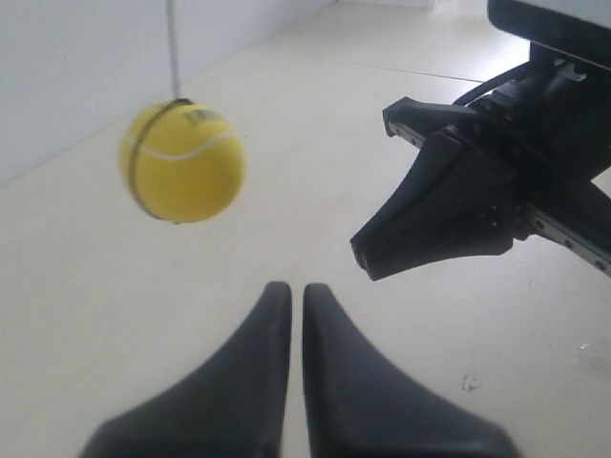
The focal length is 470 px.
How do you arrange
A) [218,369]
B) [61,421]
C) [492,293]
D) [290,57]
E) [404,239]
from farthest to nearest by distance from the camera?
1. [290,57]
2. [492,293]
3. [61,421]
4. [404,239]
5. [218,369]

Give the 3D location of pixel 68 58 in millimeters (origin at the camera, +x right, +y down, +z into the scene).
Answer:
(-253, -161, 511)

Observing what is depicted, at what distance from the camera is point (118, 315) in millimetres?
357

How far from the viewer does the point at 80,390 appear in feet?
1.004

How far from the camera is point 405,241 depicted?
207mm

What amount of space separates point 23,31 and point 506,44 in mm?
697

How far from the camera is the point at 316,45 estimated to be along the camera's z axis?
0.826 m

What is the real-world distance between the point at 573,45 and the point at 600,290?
0.247 m

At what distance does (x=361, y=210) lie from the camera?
0.445 metres

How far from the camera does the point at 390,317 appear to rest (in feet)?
1.129

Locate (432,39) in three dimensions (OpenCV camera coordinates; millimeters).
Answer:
(225, -293, 823)

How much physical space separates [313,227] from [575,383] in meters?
0.227

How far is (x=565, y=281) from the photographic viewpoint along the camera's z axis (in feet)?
1.204

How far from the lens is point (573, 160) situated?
0.193m

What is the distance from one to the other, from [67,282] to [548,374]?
1.185ft

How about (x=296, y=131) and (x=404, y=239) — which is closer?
(x=404, y=239)

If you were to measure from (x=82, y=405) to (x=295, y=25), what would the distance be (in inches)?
31.40

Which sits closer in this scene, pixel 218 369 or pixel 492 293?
pixel 218 369

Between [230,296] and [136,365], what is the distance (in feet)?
0.269

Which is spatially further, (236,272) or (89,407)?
(236,272)

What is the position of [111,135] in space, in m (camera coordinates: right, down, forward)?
(-0.239, -0.090, 0.587)

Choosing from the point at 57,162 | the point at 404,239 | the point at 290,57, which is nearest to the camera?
the point at 404,239

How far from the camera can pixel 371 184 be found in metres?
0.479
